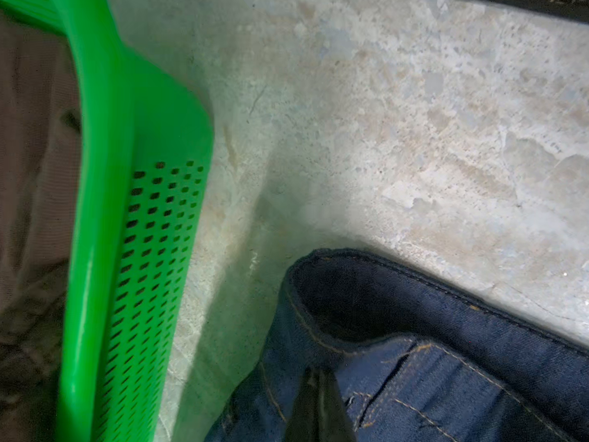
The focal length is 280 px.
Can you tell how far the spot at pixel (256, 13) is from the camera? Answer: I'd estimate 16.6 cm.
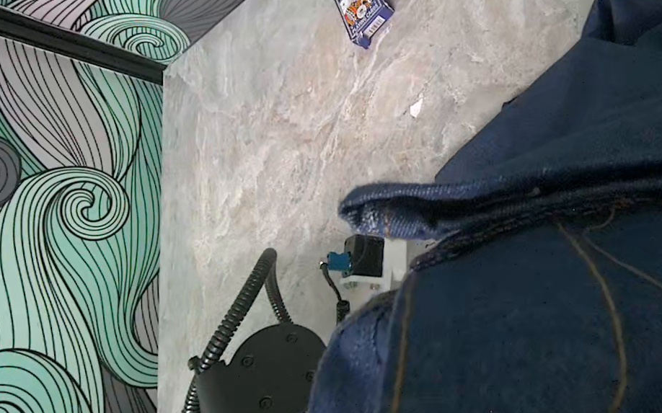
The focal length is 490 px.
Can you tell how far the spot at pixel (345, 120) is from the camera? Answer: I'd estimate 59.9 cm.
